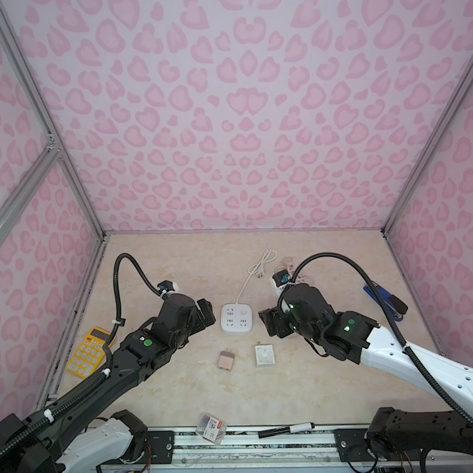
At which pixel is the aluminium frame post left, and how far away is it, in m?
(46, 125), 0.892 m
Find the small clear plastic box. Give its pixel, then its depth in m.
(209, 427), 0.757 m
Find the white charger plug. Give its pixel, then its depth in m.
(265, 353), 0.876 m
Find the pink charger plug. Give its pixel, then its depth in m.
(226, 357), 0.881 m
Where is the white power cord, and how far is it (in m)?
(254, 269), 1.094 m
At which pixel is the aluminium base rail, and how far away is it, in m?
(316, 449), 0.755 m
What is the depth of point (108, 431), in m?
0.601
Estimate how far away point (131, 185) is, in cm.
109.7
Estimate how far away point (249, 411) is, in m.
0.807
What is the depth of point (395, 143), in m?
0.979
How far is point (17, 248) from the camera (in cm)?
81.4
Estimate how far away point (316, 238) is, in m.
1.216
